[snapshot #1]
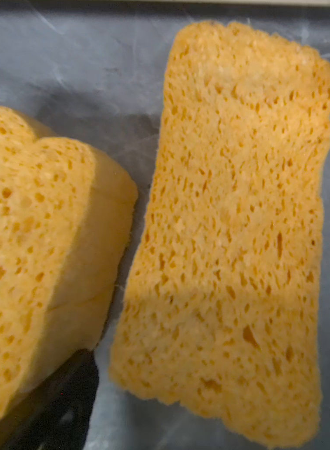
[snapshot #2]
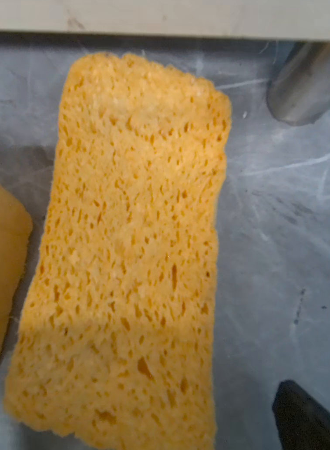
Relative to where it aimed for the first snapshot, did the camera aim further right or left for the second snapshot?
right
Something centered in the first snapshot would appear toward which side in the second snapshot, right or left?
left
